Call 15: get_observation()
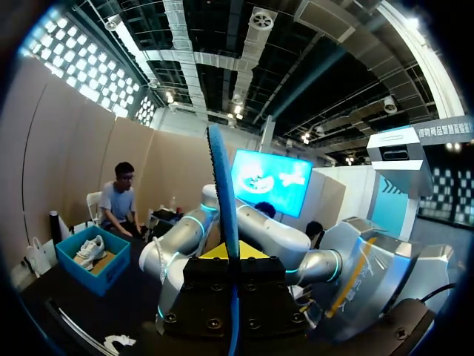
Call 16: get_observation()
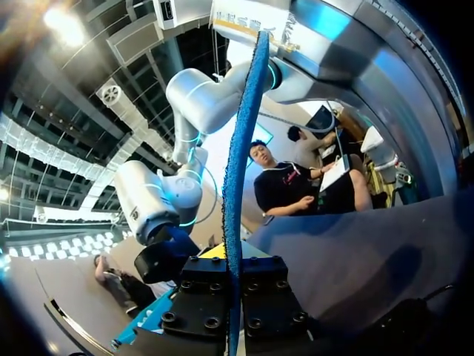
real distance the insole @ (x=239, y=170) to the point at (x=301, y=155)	1.94 m
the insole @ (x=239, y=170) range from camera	0.07 m
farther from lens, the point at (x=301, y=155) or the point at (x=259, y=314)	The point at (x=301, y=155)
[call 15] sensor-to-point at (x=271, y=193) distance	1.82 m
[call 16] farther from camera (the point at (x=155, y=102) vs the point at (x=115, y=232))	The point at (x=115, y=232)
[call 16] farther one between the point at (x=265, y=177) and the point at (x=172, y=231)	The point at (x=265, y=177)
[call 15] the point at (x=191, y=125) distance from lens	7.17 m
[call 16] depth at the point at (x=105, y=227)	5.00 m
